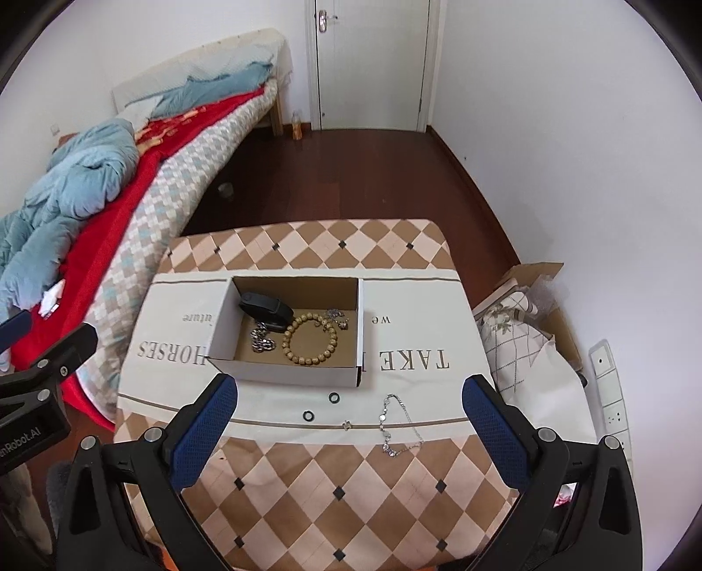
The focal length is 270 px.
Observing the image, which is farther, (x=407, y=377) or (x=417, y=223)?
(x=417, y=223)

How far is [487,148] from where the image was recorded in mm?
1085

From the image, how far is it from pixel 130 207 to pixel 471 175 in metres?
1.58

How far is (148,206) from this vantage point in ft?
1.79

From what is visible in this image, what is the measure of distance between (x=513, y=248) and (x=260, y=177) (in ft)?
4.62

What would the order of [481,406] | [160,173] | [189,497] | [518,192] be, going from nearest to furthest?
[481,406] < [189,497] < [160,173] < [518,192]

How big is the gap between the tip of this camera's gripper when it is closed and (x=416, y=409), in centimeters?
22.6

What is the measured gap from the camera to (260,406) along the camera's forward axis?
31.3cm

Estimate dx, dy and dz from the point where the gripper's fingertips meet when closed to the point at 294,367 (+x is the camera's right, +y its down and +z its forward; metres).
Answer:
(-0.058, 0.035, 0.145)

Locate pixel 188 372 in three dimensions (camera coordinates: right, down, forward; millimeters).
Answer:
(-232, 107, 333)

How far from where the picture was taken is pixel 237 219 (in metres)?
1.21

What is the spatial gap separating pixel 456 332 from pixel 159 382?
17.77 inches

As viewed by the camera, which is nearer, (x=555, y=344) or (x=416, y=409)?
(x=416, y=409)

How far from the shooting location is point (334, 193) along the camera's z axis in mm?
1326

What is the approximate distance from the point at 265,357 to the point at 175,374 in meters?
0.15

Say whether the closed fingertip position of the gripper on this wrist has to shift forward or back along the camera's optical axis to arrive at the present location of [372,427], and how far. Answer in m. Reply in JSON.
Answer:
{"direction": "forward", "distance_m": 0.172}

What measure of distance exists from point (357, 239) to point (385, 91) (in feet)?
6.12

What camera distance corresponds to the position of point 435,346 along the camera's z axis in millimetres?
362

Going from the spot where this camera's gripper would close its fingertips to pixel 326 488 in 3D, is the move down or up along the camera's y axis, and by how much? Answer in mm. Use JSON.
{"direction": "down", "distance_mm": 182}

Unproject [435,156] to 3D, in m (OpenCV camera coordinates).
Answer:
(0.599, -0.989, 1.630)

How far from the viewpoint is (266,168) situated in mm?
1509

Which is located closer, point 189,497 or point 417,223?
point 189,497

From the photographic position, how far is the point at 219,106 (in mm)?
1046

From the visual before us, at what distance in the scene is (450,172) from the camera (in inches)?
59.25

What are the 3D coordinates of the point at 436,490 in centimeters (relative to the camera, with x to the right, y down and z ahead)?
(10.3, 22.7, 25.1)

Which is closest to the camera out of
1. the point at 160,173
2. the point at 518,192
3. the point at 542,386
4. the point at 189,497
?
the point at 189,497

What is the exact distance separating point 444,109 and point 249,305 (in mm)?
1955
